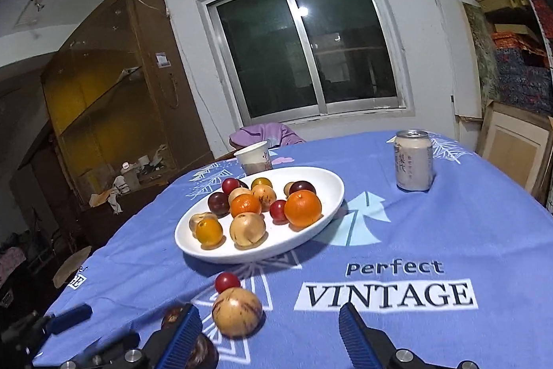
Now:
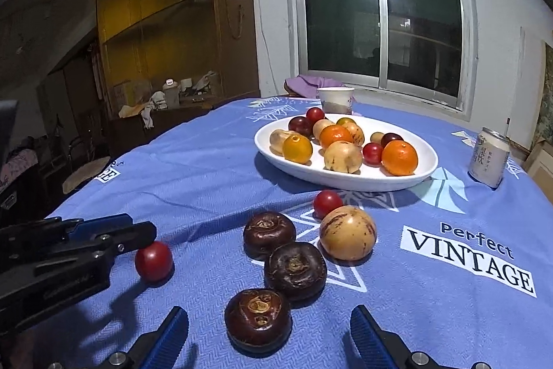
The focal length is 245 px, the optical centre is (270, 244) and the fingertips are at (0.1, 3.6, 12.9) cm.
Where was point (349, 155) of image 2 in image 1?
[247, 228]
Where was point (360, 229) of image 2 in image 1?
[235, 311]
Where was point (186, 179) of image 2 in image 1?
[131, 280]
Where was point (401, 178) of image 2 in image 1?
[302, 232]
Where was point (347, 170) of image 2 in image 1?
[250, 241]
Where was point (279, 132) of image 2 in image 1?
[195, 217]
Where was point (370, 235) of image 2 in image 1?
[247, 312]
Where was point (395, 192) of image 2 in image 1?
[297, 248]
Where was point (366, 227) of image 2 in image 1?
[241, 307]
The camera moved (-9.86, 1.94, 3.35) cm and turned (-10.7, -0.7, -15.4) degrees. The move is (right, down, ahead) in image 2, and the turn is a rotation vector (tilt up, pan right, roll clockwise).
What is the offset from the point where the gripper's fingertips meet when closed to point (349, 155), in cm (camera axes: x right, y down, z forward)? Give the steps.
Same point in image 1: (247, 228)
Lens distortion: too large to triangulate
Estimated depth ≈ 24.9 cm
Right of the camera ≈ 8.8 cm
Down from the camera ≈ -9.8 cm
From the fingertips = (right, down, depth) - fingertips = (8.8, -9.8, 24.9) - (0.1, 3.6, 12.9) = (8.7, -13.4, 12.0) cm
Between the fingers? no
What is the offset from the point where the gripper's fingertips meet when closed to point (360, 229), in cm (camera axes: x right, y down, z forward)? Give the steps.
Same point in image 1: (235, 311)
Lens distortion: small
Corrected for the turn = (235, 311) rotated by (10.7, 0.7, 15.4) degrees = (229, 253)
Shift in x = 229 - 360 = -131 px
Pixels from centre = 229 - 270 = -41 px
Depth = (focal length · move right - pixels from centre · move ahead) / shift = (245 · (-9.86) - (-41) · 3.35) / (-131) = (-2415.7 - (-137.35)) / (-131) = -2278.35 / (-131) = 17.4 cm
Right of the camera ≈ 6.7 cm
Down from the camera ≈ -1.1 cm
From the fingertips = (right, down, depth) - fingertips = (6.7, -1.1, 17.4) - (0.1, 3.6, 12.9) = (6.6, -4.7, 4.5) cm
Between the fingers? no
